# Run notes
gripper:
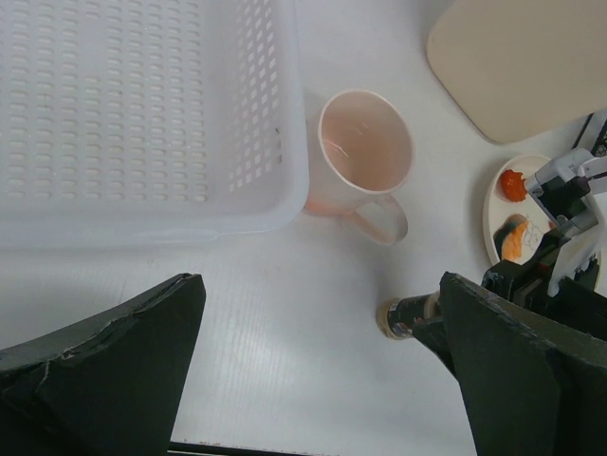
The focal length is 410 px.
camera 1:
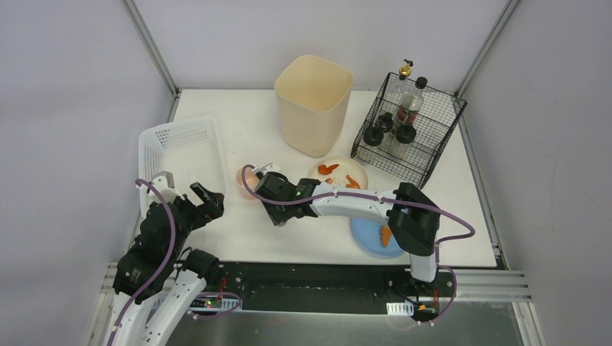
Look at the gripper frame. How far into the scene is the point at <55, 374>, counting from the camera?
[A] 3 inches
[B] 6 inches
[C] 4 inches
A
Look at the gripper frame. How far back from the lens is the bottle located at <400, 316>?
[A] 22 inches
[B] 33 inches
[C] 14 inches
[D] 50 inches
C
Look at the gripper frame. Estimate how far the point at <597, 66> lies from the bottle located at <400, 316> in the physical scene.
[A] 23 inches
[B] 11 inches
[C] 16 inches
B
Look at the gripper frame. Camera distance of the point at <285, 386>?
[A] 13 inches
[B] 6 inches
A
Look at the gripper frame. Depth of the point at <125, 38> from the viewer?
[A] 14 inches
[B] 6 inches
A
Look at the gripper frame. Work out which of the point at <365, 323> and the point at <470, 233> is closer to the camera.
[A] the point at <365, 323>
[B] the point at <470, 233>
A
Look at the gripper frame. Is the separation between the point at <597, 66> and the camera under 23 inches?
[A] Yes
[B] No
A
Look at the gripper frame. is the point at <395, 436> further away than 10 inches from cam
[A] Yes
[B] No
A
